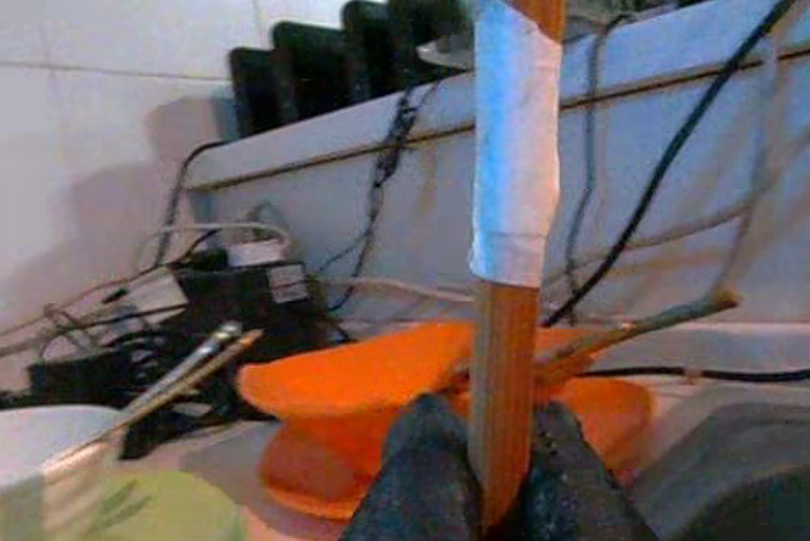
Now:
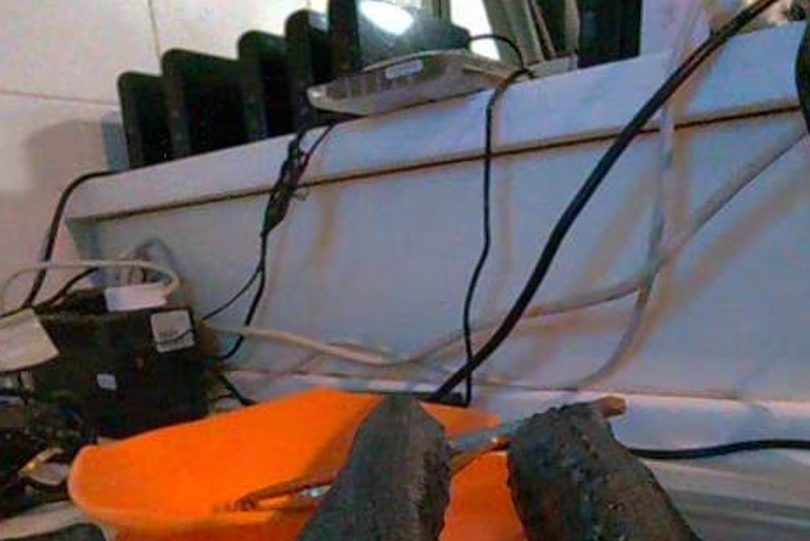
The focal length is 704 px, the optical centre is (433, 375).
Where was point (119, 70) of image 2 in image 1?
[229, 47]
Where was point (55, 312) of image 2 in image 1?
[185, 269]
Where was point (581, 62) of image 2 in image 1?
[681, 2]
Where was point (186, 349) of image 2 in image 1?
[300, 300]
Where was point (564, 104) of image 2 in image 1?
[665, 43]
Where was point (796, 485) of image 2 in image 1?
out of view
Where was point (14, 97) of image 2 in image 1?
[138, 76]
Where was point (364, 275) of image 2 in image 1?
[469, 223]
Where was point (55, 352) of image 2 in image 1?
[186, 305]
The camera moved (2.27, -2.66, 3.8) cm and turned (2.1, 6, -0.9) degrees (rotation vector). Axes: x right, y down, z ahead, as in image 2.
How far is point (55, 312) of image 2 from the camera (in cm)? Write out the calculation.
Match in image 1: (185, 269)
Lens distortion: small
Corrected for the turn = (185, 269) rotated by (-2.1, -6, 0.9) degrees = (102, 287)
Disparity in x = 102 - 55 = 47 px
Pixels from centre = 102 - 433 = -331 px
Depth = (focal length * move right - pixels from centre * move ahead) / disparity = (704 * 2.27 - (-331) * 3.8) / 47 = (1598.08 - (-1257.8)) / 47 = 2855.88 / 47 = 60.8 cm
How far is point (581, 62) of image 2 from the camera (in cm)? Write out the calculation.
Match in image 1: (681, 2)
Lens distortion: small
Corrected for the turn = (681, 2) rotated by (-2.1, -6, 0.9) degrees = (602, 48)
Disparity in x = 602 - 581 = 21 px
Pixels from centre = 602 - 433 = 169 px
Depth = (focal length * move right - pixels from centre * move ahead) / disparity = (704 * 2.27 - 169 * 3.8) / 21 = (1598.08 - 642.2) / 21 = 955.88 / 21 = 45.5 cm
